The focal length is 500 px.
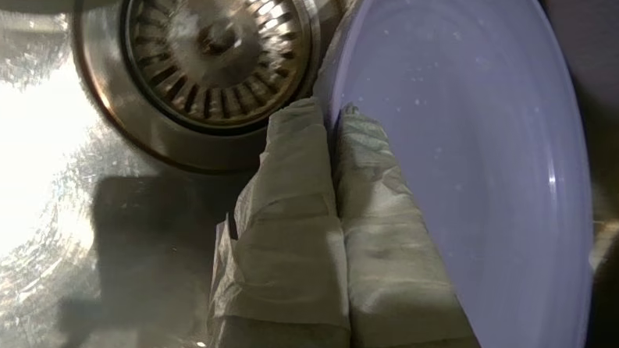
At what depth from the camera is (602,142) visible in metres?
0.28

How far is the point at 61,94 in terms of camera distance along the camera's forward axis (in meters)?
0.19

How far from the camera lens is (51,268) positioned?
0.671ft

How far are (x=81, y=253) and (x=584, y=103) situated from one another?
0.843ft

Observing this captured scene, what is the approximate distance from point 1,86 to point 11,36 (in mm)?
19

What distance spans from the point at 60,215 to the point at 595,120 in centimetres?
26.6

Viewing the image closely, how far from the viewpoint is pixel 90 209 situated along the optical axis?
8.22 inches

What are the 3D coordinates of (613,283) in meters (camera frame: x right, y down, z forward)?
(0.167, 0.060, 0.288)

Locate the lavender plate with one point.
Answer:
[464,165]

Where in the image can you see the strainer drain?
(218, 37)

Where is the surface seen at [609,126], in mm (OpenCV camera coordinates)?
(155, -25, 269)

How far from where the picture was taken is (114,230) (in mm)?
215

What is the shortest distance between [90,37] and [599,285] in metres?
0.29

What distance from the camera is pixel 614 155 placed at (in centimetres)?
28.0

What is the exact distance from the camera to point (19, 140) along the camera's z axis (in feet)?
0.62

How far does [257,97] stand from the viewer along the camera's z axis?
240 millimetres
